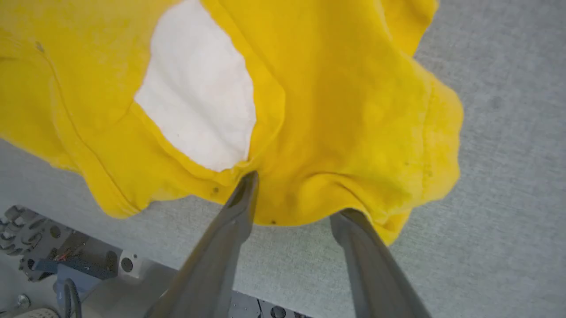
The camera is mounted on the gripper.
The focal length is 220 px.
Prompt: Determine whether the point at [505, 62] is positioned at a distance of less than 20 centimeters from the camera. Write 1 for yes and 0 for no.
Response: 1

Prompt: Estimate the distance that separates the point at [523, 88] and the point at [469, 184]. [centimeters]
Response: Measured point to point, the point at [523, 88] and the point at [469, 184] are 4.7 centimeters apart.

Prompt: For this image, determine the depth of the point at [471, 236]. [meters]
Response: The point at [471, 236] lies at roughly 0.100 meters from the camera.

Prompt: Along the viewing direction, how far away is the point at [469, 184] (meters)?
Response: Seen from the camera, the point at [469, 184] lies at a depth of 0.097 meters.

